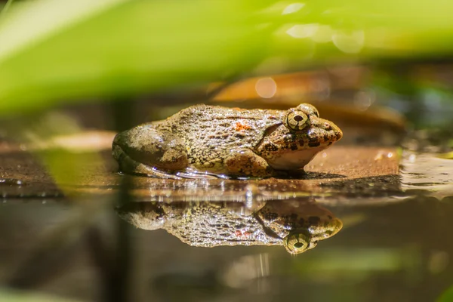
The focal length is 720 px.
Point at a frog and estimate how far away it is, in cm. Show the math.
Pixel: (226, 142)
Edges: (112, 151), (341, 133)
Span in the image = sqrt((341 - 112)**2 + (151 - 133)**2) = 230 px
True span ~ 5.0 cm
Depth = focal length * true span / span in the image = 720 * 5.0 / 230 = 15.7 cm
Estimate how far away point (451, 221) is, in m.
0.120
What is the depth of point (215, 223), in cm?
11.9
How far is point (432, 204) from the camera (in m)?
0.122
